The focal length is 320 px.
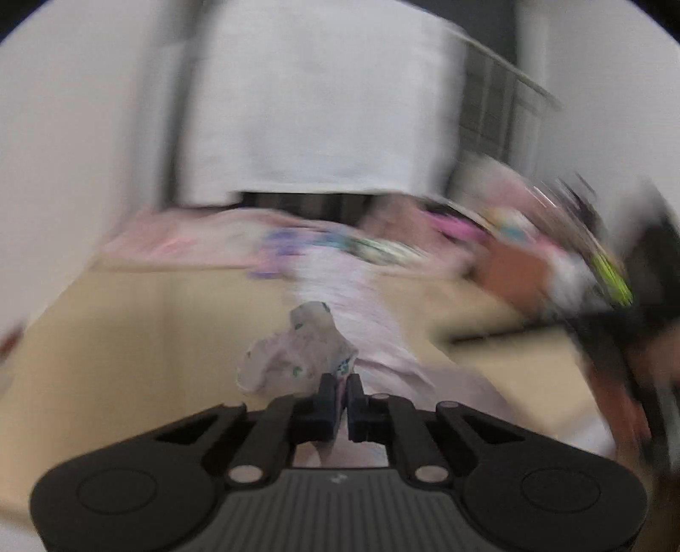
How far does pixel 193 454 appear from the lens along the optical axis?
6.1cm

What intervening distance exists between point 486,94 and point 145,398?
1364mm

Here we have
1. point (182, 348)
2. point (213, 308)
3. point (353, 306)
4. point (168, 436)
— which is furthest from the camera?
point (353, 306)

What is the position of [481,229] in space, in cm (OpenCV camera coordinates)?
(41.5, -22.9, 83.9)

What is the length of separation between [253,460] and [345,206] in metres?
0.970

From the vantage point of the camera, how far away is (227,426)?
7.6 centimetres

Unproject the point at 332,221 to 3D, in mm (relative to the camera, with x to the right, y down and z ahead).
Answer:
(-24, -270, 972)

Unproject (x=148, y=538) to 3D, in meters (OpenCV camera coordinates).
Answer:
(-0.032, 0.039, 0.035)

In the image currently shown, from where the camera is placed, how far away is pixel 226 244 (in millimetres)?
599

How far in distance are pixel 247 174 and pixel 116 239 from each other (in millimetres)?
382

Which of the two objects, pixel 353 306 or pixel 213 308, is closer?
pixel 213 308

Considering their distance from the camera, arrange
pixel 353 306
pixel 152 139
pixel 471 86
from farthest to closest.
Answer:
pixel 471 86
pixel 152 139
pixel 353 306

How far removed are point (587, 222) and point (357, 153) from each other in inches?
33.73

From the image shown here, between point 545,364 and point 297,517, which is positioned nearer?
point 297,517

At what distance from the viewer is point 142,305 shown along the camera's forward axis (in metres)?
0.350

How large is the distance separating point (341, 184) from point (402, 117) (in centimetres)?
28.6

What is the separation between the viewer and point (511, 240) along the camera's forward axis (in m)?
0.669

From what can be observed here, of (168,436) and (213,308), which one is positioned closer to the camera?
(168,436)

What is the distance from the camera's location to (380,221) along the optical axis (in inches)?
37.12

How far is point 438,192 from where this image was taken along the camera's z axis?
1012 mm

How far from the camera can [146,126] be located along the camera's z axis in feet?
2.146

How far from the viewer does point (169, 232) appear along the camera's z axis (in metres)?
0.591

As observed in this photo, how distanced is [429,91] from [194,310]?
93.2cm
